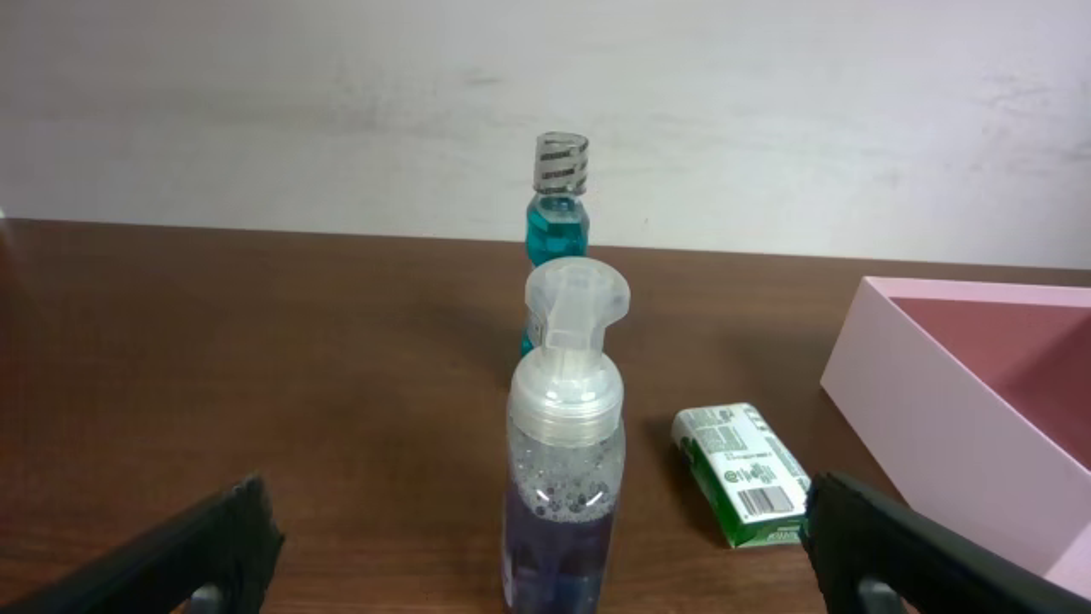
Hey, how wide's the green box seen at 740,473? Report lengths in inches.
About 2.2 inches
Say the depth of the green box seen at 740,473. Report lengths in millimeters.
About 301 millimeters
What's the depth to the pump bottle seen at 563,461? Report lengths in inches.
About 7.1 inches
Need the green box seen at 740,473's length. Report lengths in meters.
About 0.086 meters
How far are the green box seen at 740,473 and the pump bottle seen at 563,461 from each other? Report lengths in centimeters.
About 16.2 centimeters
